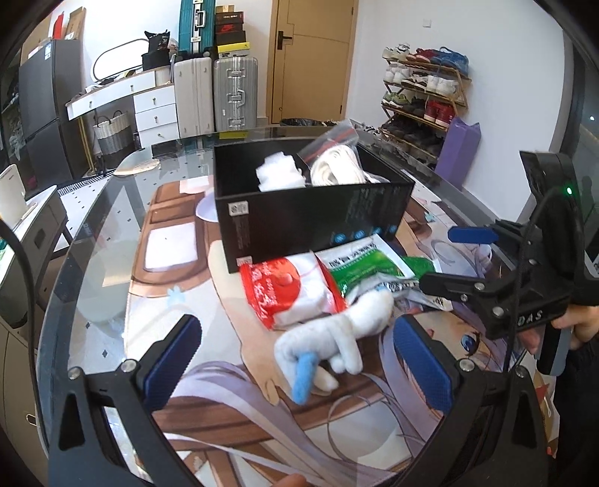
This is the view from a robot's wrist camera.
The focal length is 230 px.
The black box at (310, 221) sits 180 mm from the camera.
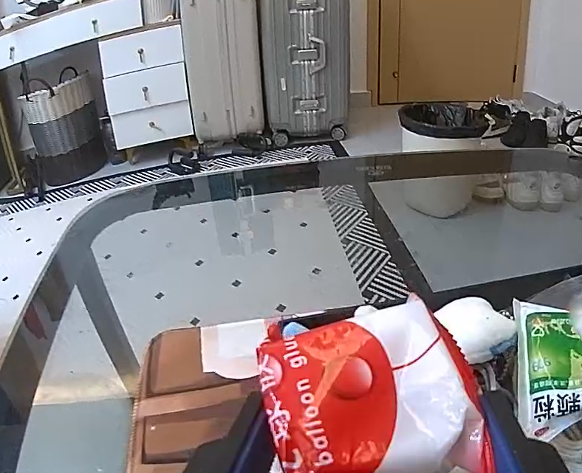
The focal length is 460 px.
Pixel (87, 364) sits 288 mm from the camera.
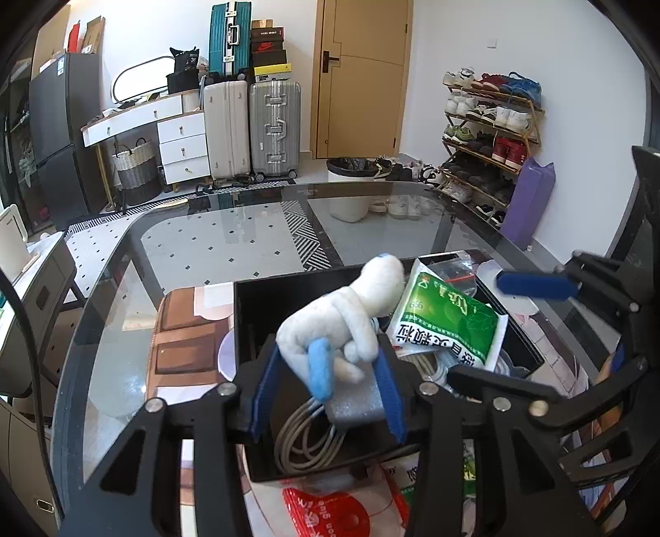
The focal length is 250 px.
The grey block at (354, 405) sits 119 mm from the camera.
